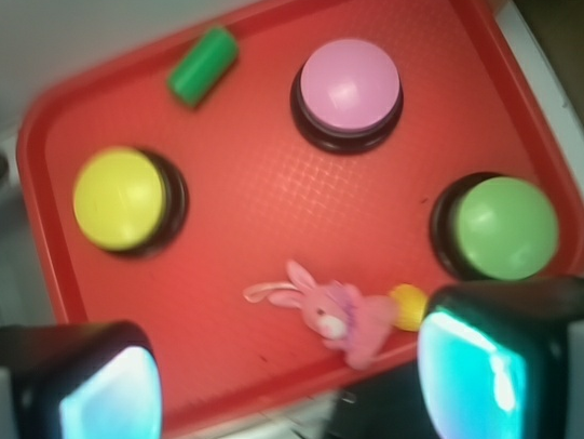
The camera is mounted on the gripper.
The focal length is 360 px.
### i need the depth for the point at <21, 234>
approximately 11.6 in

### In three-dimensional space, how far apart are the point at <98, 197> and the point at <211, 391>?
approximately 6.7 in

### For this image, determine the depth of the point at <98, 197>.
approximately 10.2 in

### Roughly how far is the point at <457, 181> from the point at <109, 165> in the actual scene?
approximately 10.3 in

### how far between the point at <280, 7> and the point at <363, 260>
approximately 8.5 in

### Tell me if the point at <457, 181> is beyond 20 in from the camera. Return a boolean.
false

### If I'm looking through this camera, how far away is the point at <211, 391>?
approximately 10.7 in

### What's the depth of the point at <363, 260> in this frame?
approximately 10.8 in

